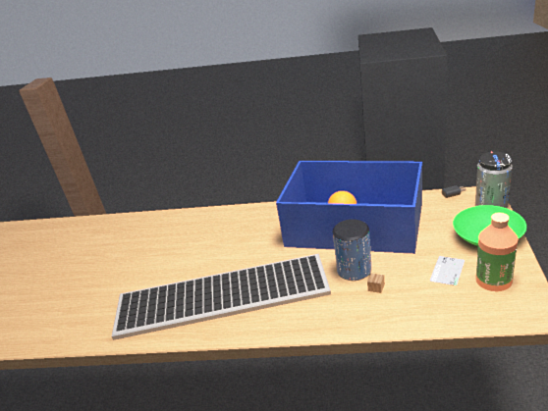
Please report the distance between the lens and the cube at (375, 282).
about 1020 mm
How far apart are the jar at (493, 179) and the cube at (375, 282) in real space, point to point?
about 379 mm
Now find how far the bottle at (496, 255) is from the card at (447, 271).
about 134 mm
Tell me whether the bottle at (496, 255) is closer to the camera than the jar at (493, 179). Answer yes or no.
yes
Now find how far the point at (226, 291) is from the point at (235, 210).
about 350 mm
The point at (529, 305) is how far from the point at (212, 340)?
about 596 mm
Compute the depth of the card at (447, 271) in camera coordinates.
about 1053 mm
